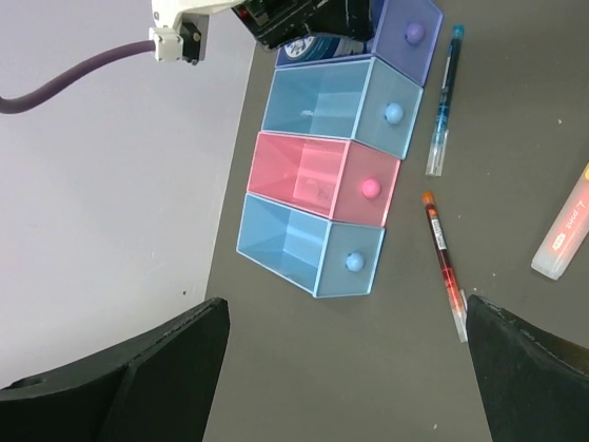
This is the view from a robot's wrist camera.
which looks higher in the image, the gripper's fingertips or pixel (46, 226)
Pixel (46, 226)

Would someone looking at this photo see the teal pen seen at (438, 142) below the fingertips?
No

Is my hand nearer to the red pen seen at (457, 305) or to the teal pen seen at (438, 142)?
The red pen

